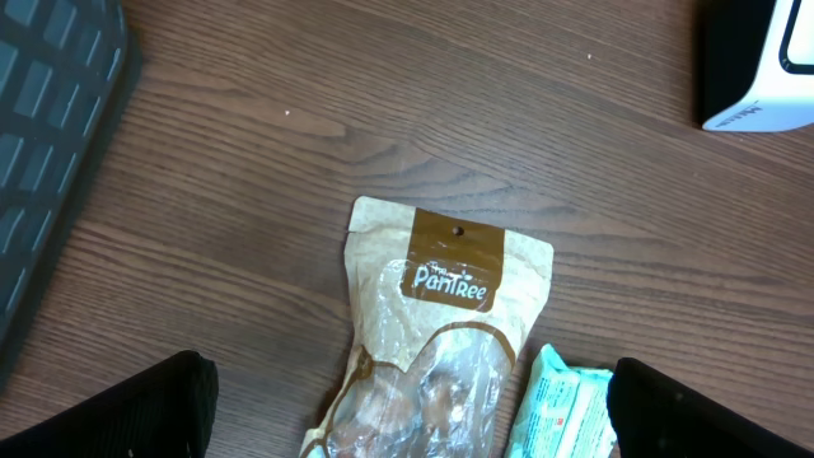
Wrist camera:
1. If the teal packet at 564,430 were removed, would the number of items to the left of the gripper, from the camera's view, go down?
No
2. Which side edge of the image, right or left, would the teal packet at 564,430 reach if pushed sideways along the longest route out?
Left
